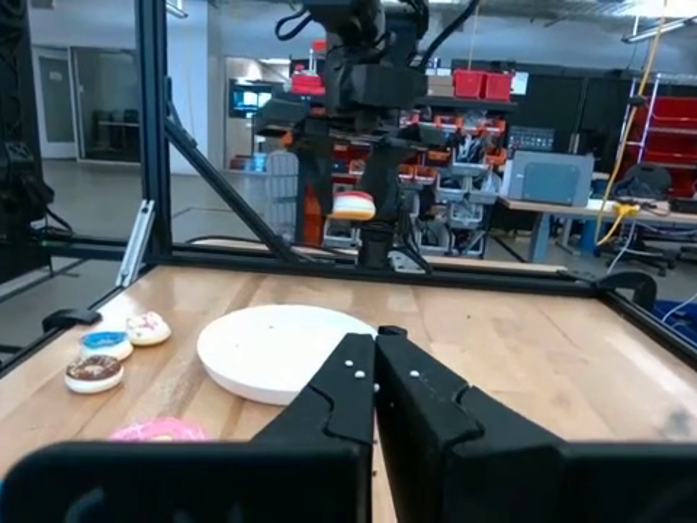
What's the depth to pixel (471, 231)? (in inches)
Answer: 95.9in.
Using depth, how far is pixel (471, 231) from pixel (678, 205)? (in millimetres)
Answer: 1049mm.
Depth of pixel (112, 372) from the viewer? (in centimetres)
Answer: 42.3cm.
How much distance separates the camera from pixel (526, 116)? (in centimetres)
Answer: 421.8cm.
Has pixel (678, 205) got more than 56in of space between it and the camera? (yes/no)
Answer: Yes.
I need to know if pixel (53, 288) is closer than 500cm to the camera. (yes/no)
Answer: Yes.
